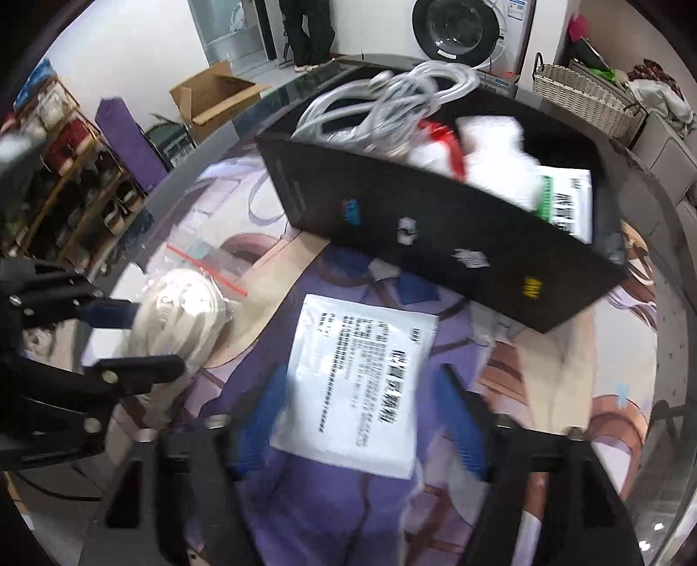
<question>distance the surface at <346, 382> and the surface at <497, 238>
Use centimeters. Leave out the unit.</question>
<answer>9.1</answer>
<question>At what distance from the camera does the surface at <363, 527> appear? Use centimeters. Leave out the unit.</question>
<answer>9.5</answer>
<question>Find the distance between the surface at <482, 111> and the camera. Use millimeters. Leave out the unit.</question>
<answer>132</answer>
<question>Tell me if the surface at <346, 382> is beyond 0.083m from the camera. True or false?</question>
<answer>True.</answer>
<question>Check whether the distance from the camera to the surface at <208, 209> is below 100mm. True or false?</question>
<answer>False.</answer>
